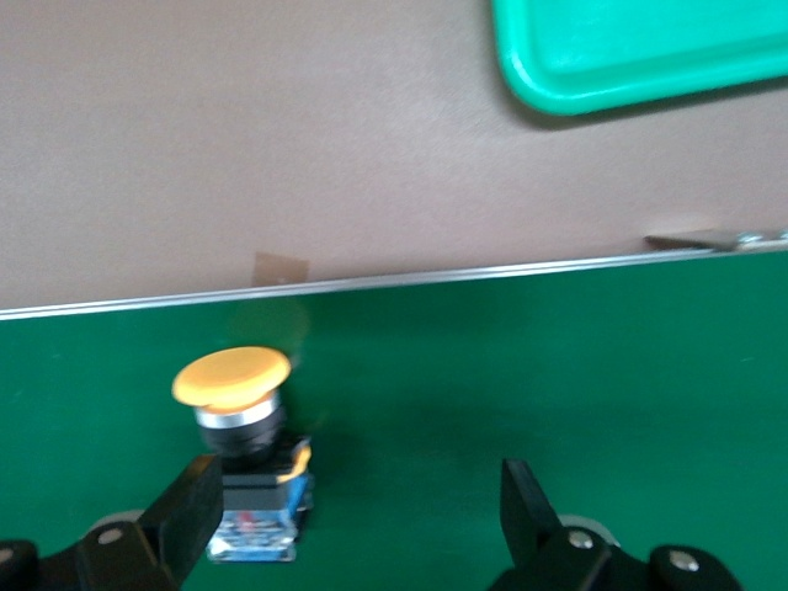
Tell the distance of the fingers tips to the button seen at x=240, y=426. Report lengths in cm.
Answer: About 4.9 centimetres from the button seen at x=240, y=426.
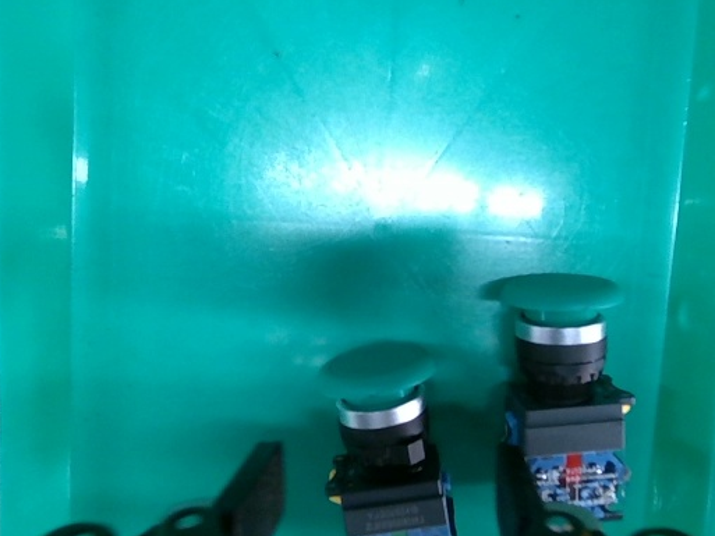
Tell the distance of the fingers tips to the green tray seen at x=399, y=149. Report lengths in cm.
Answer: About 10.6 centimetres from the green tray seen at x=399, y=149.
